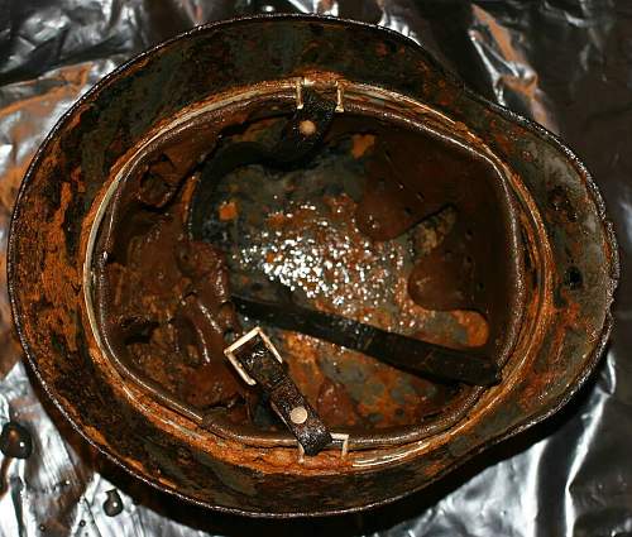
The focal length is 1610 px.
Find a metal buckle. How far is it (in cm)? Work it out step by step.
Pixel: (240, 344)
Edges: (235, 369), (266, 335)
Span in the image = √((266 - 235)² + (369 - 335)²) = 46 px
Physical span ≈ 2.1 cm
Depth = focal length · physical span / span in the image = 1610 · 2.1 / 46 = 73.5 cm
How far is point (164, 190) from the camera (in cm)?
78.0
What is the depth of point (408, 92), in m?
0.767
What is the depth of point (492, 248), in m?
0.768
